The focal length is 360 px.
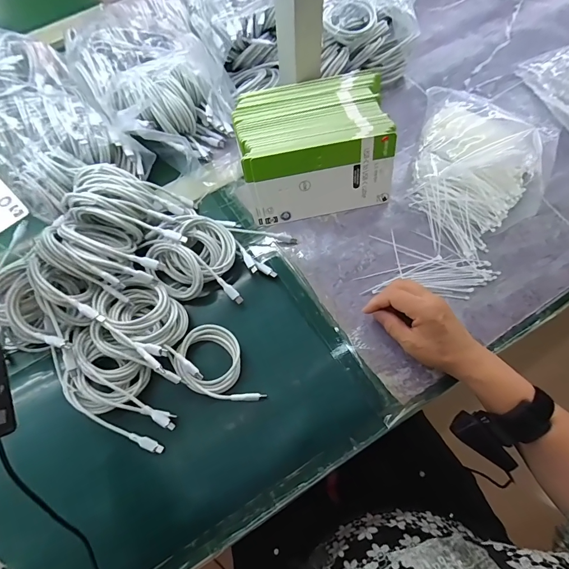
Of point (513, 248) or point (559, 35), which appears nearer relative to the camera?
point (513, 248)

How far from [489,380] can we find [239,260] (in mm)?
330

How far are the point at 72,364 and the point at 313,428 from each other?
285 mm

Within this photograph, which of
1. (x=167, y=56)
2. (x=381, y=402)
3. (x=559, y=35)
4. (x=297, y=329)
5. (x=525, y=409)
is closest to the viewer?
(x=525, y=409)

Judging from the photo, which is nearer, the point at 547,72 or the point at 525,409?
the point at 525,409

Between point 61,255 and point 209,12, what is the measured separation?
424 millimetres

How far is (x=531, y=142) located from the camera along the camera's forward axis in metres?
0.463

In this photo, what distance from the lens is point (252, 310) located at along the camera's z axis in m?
0.467

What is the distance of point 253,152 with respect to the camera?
44.0 centimetres

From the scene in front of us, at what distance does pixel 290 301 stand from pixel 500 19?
642mm

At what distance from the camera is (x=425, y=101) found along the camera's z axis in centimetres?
55.8

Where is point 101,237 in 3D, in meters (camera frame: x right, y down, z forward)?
(-0.237, -0.060, 0.473)

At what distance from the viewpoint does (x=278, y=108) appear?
0.469 m

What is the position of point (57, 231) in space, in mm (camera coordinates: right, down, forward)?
(-264, -61, 428)

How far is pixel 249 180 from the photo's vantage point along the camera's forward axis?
457 mm

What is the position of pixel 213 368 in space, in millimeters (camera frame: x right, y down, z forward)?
(-85, 102, 429)

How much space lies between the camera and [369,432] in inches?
15.57

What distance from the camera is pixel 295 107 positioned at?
468mm

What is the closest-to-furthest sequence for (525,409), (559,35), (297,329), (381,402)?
(525,409) → (381,402) → (297,329) → (559,35)

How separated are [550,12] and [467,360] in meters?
0.692

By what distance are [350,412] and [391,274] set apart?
182mm

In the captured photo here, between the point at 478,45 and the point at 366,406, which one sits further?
the point at 478,45

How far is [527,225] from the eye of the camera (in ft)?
1.562
